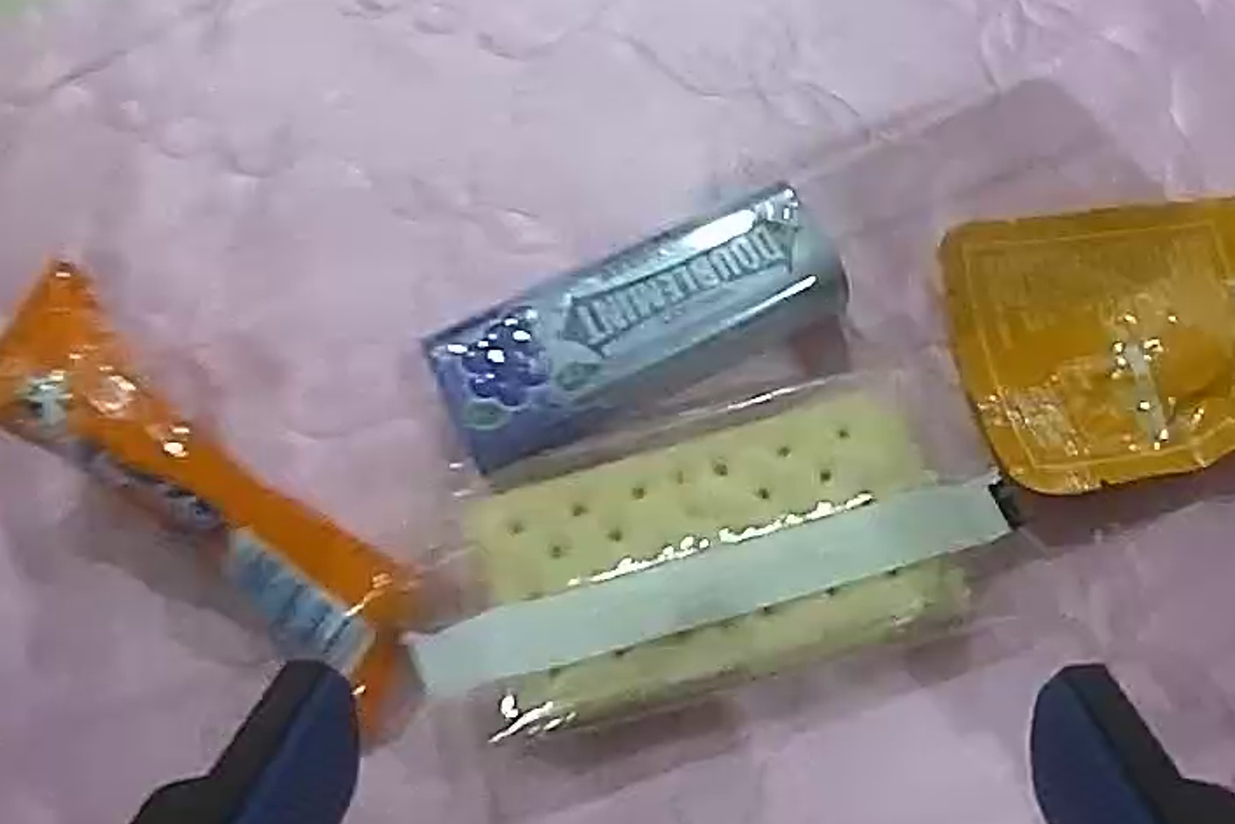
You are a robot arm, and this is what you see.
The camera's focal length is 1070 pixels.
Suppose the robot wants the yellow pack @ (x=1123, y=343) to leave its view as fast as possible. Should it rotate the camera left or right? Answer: left
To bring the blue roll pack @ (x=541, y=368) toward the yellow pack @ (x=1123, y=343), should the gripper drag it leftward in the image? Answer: no
